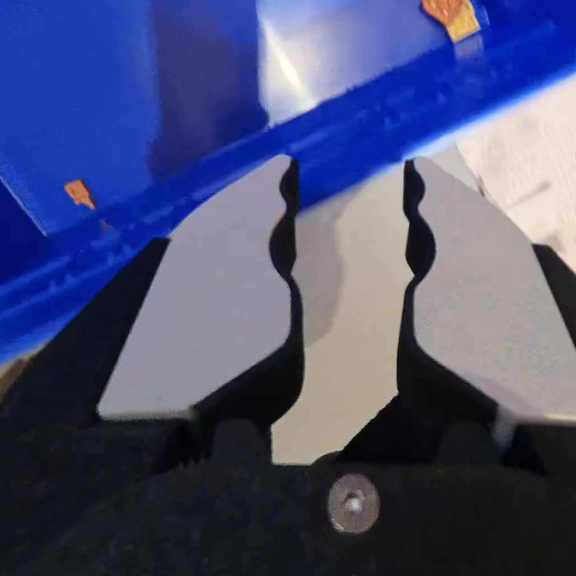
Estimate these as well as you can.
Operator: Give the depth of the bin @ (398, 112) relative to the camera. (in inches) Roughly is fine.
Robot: 7 in
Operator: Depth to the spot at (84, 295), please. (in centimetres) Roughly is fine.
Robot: 17 cm
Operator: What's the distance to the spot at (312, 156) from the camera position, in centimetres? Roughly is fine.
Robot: 17 cm
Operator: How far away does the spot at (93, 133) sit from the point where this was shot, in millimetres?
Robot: 227 mm
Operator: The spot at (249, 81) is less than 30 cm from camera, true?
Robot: Yep
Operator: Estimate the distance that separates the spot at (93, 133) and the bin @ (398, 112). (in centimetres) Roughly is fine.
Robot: 15 cm
